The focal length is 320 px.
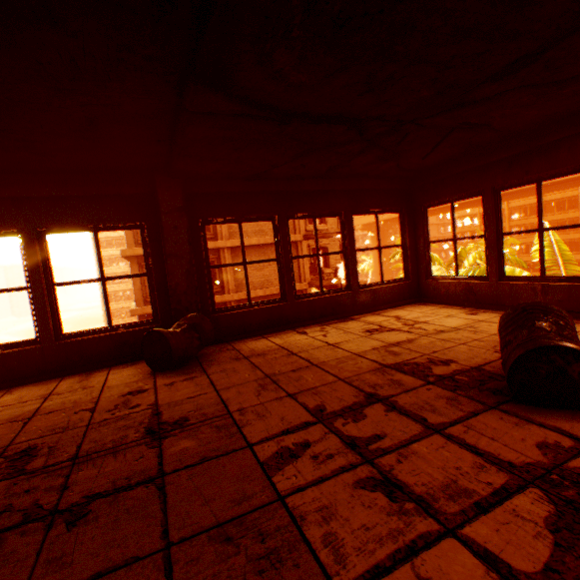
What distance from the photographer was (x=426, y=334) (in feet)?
14.2

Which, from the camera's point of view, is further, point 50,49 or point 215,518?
point 50,49

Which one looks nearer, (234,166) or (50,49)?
(50,49)

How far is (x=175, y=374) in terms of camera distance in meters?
3.81

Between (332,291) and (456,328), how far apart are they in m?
2.28

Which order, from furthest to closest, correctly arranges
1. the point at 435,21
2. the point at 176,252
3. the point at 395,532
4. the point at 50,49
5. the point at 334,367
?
the point at 176,252 > the point at 334,367 > the point at 435,21 > the point at 50,49 > the point at 395,532

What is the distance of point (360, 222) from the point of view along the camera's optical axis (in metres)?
64.1

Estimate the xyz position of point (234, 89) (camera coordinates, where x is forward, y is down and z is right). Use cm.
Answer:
(250, -159, -45)

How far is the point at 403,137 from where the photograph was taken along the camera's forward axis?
13.1 feet

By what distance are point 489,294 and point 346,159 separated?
3.38 metres

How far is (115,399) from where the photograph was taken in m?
3.23

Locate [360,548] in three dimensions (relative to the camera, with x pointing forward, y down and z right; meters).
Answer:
(1.35, 1.08, 0.29)

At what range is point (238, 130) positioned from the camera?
3.15m

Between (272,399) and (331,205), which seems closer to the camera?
(272,399)

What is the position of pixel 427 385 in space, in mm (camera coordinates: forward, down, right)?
(2800, 829, 1190)

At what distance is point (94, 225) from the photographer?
4427 millimetres

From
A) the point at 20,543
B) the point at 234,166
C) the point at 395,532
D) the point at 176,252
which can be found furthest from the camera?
the point at 176,252

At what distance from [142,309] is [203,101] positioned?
15951mm

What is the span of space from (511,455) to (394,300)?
500 cm

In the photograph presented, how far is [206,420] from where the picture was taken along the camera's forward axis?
259 centimetres

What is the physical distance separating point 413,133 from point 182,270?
11.9ft

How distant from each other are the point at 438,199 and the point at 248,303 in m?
4.13

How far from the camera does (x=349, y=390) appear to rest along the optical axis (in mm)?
2865
